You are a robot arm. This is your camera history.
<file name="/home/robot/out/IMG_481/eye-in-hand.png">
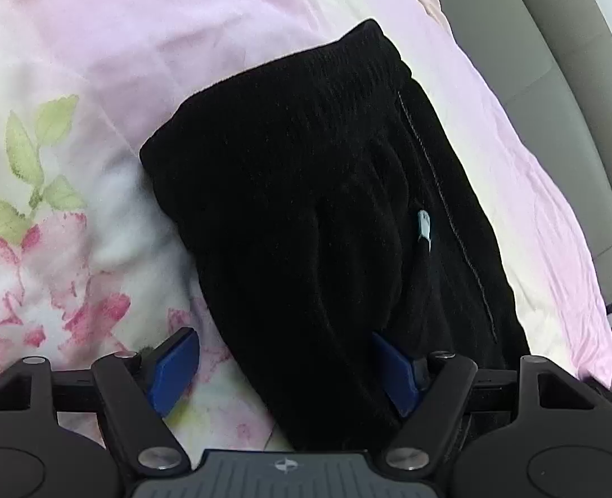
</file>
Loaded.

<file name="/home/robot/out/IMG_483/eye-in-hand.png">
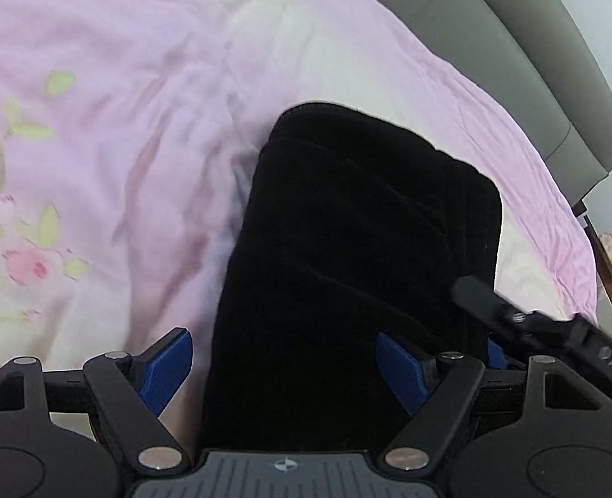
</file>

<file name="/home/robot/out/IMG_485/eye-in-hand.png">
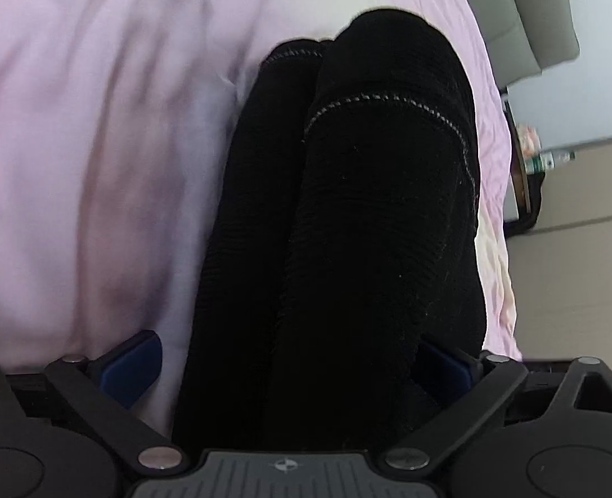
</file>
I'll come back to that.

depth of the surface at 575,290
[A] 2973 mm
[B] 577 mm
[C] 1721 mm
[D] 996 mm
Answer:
C
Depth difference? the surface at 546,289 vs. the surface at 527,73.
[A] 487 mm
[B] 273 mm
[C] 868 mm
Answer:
A
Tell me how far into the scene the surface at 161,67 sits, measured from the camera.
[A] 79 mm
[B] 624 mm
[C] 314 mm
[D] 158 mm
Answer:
D
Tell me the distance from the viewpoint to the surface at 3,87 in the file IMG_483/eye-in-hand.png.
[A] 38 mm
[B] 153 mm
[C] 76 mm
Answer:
B
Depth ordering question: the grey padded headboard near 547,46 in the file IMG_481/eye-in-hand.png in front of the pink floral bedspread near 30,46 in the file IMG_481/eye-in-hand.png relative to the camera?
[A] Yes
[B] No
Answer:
B
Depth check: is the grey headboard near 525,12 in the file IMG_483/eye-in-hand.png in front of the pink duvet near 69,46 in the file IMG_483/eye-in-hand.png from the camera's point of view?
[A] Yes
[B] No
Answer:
B
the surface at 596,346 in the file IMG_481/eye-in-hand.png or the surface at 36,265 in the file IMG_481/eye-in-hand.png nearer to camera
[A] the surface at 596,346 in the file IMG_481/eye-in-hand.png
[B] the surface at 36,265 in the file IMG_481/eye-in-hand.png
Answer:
B
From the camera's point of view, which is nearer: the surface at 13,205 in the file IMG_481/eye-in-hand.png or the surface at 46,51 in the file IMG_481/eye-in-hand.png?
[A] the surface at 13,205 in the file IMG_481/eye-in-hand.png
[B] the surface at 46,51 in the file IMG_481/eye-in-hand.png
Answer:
A
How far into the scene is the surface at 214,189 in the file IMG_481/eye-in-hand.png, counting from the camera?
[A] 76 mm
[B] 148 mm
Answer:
B
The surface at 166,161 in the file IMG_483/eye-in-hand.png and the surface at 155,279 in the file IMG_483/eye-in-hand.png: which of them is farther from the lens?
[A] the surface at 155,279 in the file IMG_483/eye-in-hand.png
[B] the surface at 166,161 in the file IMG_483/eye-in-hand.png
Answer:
B
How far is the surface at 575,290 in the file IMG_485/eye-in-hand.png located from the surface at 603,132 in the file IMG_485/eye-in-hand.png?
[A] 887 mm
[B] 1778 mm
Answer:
A
